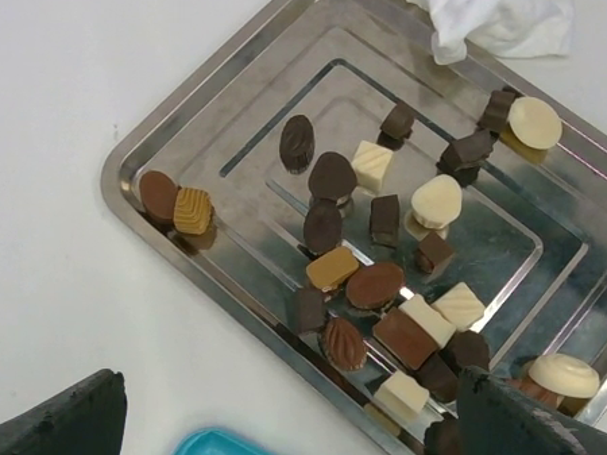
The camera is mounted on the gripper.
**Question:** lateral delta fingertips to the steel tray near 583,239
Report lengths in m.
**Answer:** 0.192 right

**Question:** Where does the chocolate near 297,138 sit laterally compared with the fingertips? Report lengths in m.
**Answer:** 0.004 right

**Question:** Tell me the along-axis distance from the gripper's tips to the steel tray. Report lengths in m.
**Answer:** 0.194

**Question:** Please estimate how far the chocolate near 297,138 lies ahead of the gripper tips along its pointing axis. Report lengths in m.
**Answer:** 0.258

